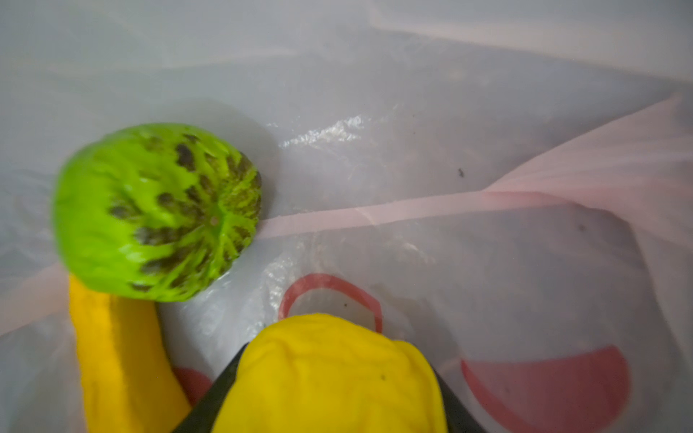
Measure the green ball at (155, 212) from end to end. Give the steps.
Actual size ~ 5.9 cm
Endpoints: (145, 299), (166, 123)
Apparent size = sqrt((166 - 145)**2 + (299 - 123)**2) = 177 px
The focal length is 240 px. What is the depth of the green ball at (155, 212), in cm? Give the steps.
Distance = focal length * actual size / apparent size = 240 * 5.9 / 177 = 8.0 cm
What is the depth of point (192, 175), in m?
0.085
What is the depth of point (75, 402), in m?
0.132
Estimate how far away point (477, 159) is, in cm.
11.6
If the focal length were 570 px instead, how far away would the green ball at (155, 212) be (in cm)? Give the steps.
Distance = focal length * actual size / apparent size = 570 * 5.9 / 177 = 19.0 cm
